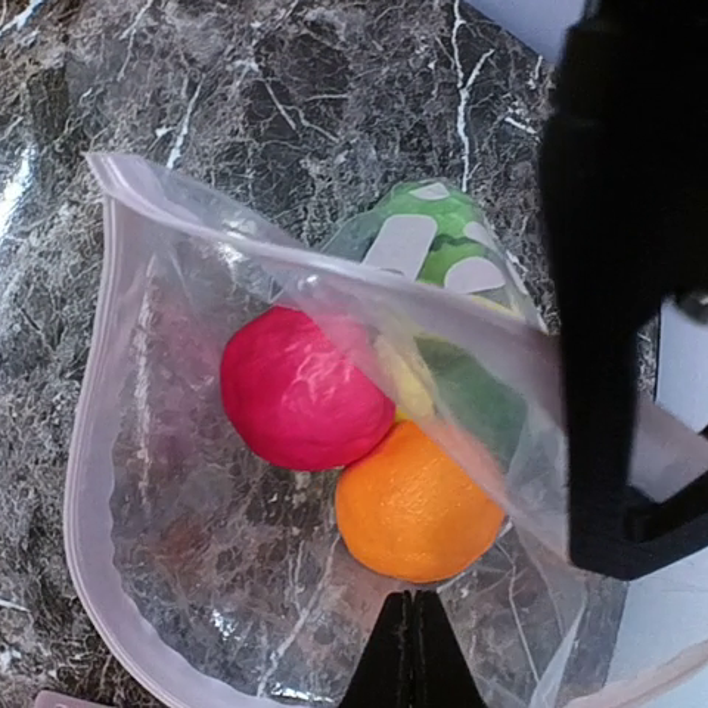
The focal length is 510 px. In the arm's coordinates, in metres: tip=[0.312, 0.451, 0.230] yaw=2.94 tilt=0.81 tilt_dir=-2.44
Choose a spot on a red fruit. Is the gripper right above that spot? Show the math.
Red fruit: at (304, 409)
Going straight down, the gripper lands at: (212, 492)
Error right in the picture ≈ 0.011 m
Error up in the picture ≈ 0.046 m
Picture right, in the arm's axes = (cos(yaw), sin(yaw)) = (cos(2.94), sin(2.94)) = (-0.980, 0.200)
Picture up, in the arm's axes = (-sin(yaw), cos(yaw)) = (-0.200, -0.980)
Move = error right · picture right + error up · picture up = 0.011 · (-0.980, 0.200) + 0.046 · (-0.200, -0.980) = (-0.020, -0.043) m
Goal = tip + move = (0.312, 0.451) + (-0.020, -0.043) = (0.292, 0.408) m
Distance to move = √((-0.020)² + (-0.043)²) = 0.047 m
Lined up (within 0.02 m)? 0.047 ≥ 0.02, so no
